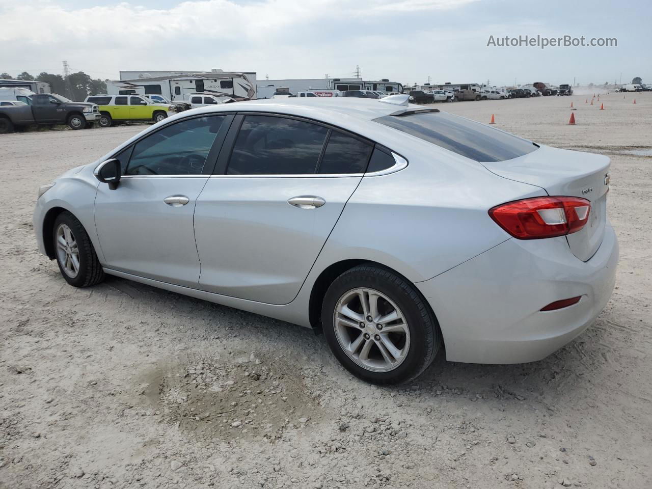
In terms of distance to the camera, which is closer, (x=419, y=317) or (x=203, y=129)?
(x=419, y=317)

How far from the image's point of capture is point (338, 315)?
3.07 m

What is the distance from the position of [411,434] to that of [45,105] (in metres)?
26.7

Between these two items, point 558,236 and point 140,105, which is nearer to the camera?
point 558,236

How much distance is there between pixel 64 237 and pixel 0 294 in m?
0.70

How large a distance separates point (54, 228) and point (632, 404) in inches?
176

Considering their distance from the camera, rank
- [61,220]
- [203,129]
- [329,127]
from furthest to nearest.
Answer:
[61,220], [203,129], [329,127]

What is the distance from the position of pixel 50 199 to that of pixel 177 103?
2772cm

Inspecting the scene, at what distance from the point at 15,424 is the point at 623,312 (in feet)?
12.7

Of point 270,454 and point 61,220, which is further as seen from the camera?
point 61,220

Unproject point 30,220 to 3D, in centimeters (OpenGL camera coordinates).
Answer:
(-391, 32, -720)

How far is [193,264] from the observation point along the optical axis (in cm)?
369

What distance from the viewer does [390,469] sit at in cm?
244

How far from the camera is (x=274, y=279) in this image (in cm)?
329

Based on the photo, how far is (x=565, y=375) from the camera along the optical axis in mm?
3109

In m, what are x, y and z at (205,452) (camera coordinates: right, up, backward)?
(-0.57, -0.99, -2.58)

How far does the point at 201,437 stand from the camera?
2.70 m

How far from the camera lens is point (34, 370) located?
3355mm

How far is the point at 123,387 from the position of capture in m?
3.14

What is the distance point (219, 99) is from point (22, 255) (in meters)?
30.0

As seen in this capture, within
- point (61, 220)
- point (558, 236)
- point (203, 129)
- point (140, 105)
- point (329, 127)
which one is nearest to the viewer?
point (558, 236)

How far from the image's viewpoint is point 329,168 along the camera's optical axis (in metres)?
3.09

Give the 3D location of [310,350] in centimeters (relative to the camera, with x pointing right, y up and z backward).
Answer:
(-10, -69, -357)
